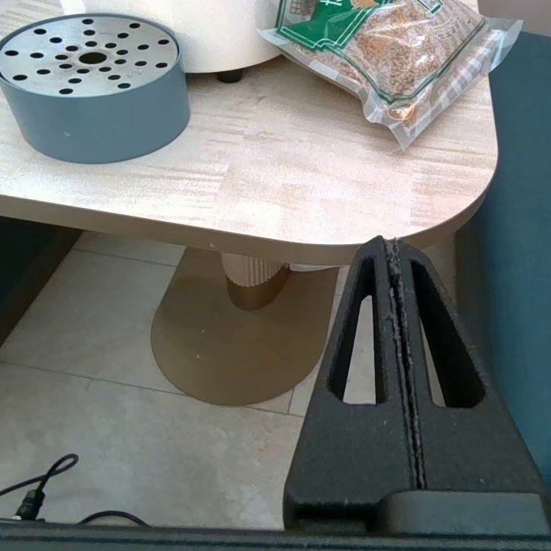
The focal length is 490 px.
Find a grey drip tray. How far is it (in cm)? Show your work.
Position in the image: (90, 86)
Opposite edges: (7, 101), (184, 74)
Size in the image = sqrt((184 - 7)^2 + (101 - 74)^2) = 179 px
Physical size: about 11.0 cm
Distance = focal length * physical size / size in the image = 490 * 11.0 / 179 = 30.1 cm
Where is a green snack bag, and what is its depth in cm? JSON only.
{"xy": [387, 46], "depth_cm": 36.3}
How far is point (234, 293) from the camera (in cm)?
112.0
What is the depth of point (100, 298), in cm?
108.7
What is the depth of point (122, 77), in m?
0.317
